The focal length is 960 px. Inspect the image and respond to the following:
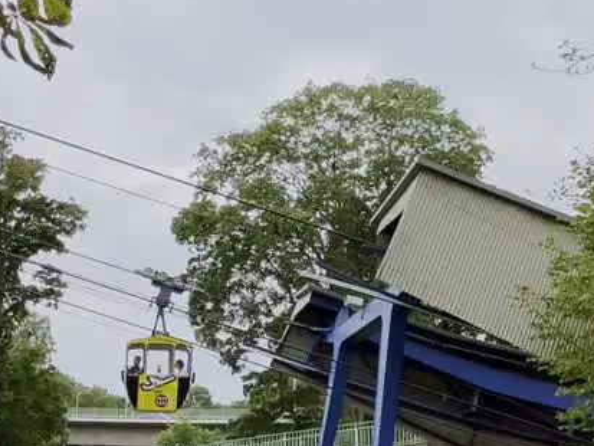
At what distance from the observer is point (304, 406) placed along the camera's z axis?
114 feet

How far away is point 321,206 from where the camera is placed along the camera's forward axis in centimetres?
2937

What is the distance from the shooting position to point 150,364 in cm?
1862

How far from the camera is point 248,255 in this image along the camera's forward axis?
30155 millimetres

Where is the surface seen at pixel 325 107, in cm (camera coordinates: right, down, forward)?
(96, -365, 3105)

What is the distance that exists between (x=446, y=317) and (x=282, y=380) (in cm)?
1849

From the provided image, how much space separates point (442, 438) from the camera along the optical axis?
74.0 ft

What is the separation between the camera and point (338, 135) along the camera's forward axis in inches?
1208

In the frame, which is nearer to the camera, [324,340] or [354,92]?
[324,340]

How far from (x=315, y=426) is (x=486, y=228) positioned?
20.4 meters

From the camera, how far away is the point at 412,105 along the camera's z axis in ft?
100

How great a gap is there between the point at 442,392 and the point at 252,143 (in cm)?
1393

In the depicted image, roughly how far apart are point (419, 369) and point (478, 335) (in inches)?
50.7

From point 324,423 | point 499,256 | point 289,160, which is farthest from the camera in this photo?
point 289,160

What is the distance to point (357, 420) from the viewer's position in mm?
33638

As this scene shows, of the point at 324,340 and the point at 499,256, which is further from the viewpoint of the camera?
the point at 324,340

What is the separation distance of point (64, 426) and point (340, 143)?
24.3 metres

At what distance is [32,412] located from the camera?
41.3 metres

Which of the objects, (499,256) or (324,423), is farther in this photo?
(324,423)

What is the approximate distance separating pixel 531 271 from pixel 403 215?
2304 mm

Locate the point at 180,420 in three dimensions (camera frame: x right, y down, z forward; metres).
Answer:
(-5.84, 10.06, 48.50)

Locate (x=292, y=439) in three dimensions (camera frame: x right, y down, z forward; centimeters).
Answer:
(-11, 662, 2904)

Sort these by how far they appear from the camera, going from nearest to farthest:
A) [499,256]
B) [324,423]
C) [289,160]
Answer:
[499,256] < [324,423] < [289,160]
